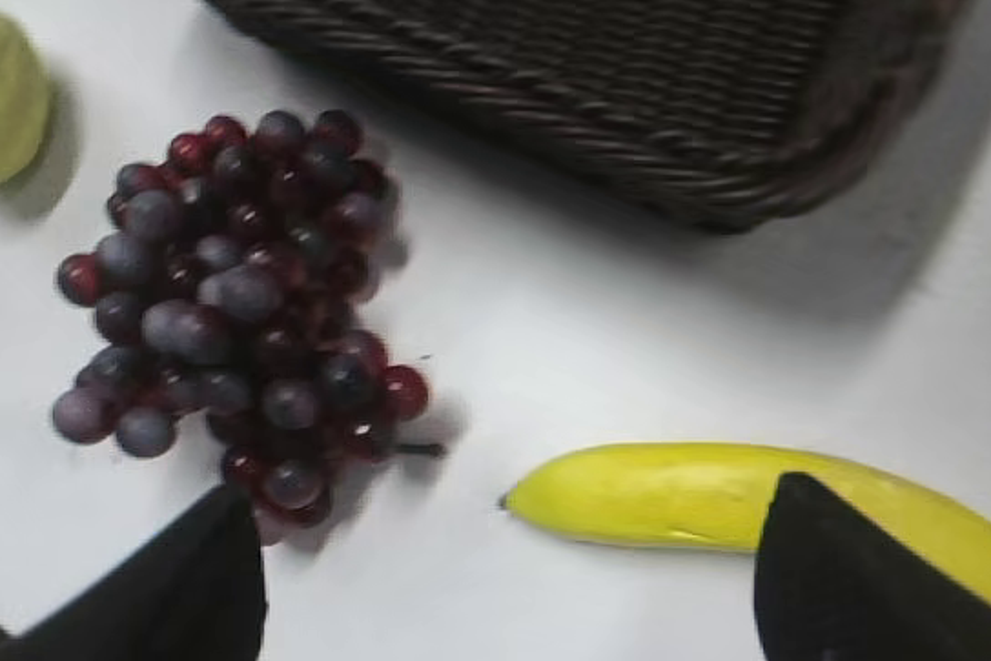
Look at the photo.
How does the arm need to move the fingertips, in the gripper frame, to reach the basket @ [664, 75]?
6 centimeters to the right, 4 centimeters up and 22 centimeters forward to get there.
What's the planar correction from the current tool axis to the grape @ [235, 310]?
The alignment correction needed for the grape @ [235, 310] in the end effector's frame is 8 centimeters to the left and 2 centimeters down.
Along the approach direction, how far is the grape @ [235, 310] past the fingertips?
Around 15 centimeters to go.
